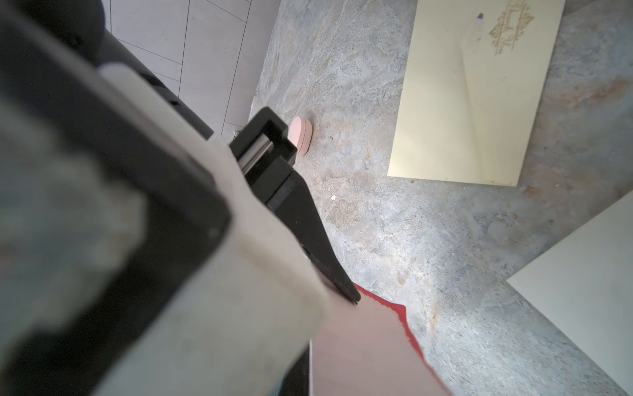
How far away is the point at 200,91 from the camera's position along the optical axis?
0.590 meters

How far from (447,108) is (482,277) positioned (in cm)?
13.9

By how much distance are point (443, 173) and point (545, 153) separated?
2.48 inches

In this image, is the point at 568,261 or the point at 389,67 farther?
the point at 389,67

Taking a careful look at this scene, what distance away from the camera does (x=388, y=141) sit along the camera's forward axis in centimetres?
25.1

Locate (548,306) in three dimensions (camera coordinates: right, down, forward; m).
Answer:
(0.160, 0.056, 0.146)

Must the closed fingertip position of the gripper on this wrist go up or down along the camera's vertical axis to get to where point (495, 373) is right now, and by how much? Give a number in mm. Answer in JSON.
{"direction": "down", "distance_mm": 62}

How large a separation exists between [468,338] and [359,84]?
0.283 metres

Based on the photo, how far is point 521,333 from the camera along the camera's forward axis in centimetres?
15.7

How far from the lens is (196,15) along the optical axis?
0.500 metres

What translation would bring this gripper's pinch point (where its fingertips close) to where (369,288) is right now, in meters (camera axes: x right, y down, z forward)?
(0.077, 0.033, 0.169)

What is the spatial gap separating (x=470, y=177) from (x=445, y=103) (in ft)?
0.227

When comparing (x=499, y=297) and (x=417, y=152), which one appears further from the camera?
(x=417, y=152)

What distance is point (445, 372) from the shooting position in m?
0.194

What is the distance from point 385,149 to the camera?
25.4 centimetres

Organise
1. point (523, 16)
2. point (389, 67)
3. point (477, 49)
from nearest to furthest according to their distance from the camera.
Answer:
point (523, 16) < point (477, 49) < point (389, 67)

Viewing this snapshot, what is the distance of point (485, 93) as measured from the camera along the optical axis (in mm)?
178

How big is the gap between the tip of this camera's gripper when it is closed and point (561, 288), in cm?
17.2

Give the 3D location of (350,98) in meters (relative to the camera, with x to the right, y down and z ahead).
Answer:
(0.061, -0.146, 0.303)

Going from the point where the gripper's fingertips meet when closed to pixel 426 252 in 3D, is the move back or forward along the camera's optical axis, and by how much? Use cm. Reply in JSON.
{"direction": "forward", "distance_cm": 11.8}

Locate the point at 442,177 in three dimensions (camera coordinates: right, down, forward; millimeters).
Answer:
(125, -31, 202)

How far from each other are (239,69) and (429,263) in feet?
2.069

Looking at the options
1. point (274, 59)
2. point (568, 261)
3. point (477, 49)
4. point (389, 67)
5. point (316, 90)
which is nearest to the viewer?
point (568, 261)

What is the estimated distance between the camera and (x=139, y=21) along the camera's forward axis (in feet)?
1.537

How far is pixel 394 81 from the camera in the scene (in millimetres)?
249

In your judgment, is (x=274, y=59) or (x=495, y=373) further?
(x=274, y=59)

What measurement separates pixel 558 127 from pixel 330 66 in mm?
280
